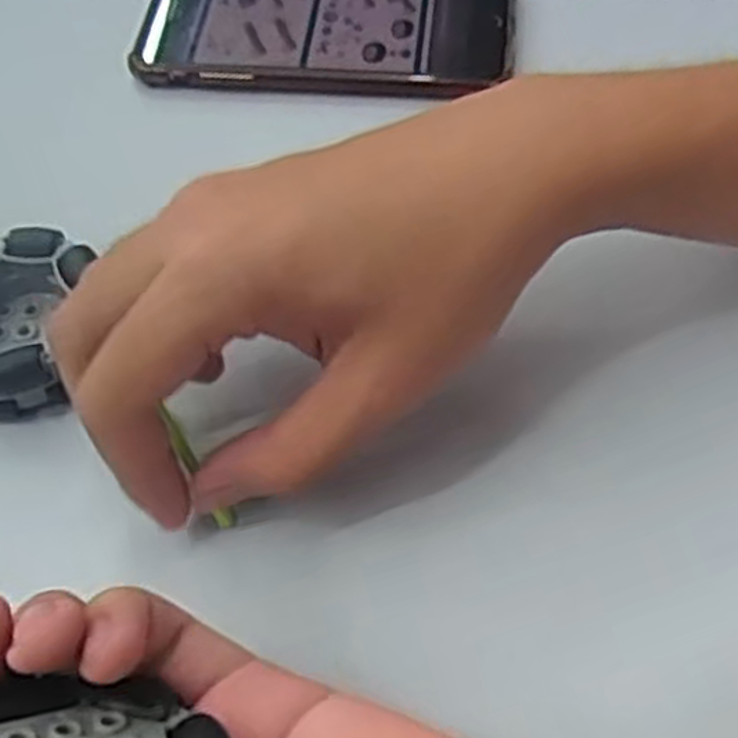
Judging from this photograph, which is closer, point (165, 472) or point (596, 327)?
point (165, 472)

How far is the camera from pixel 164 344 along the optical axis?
0.250m

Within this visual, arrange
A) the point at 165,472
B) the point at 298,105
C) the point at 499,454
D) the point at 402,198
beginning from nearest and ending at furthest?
the point at 402,198
the point at 165,472
the point at 499,454
the point at 298,105

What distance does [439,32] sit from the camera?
15.85 inches

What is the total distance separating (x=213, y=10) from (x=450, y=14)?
103 millimetres

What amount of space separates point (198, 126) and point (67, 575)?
0.614ft

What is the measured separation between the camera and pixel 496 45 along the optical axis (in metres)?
0.400

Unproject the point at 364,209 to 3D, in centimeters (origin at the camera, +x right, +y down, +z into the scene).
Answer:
(-0.1, -4.2, 25.4)

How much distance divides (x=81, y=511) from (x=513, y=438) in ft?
0.442

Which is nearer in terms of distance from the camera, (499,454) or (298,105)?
(499,454)

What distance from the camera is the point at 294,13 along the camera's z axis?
41.9 centimetres

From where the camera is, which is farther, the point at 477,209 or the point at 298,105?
the point at 298,105

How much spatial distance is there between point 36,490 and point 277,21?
0.220m

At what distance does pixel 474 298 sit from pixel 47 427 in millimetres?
148

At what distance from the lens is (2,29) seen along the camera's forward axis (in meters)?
0.431

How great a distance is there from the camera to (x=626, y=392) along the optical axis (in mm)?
322

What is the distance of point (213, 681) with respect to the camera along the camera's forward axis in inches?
9.42

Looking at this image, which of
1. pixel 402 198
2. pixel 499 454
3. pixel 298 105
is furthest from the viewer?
pixel 298 105

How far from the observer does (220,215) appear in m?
0.253

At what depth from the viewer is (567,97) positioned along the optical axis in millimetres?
274

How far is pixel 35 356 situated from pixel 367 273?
121 millimetres

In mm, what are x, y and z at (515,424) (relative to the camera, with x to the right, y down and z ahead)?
(48, 17, 318)

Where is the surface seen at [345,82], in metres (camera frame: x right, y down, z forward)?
(-0.010, -0.119, 0.398)
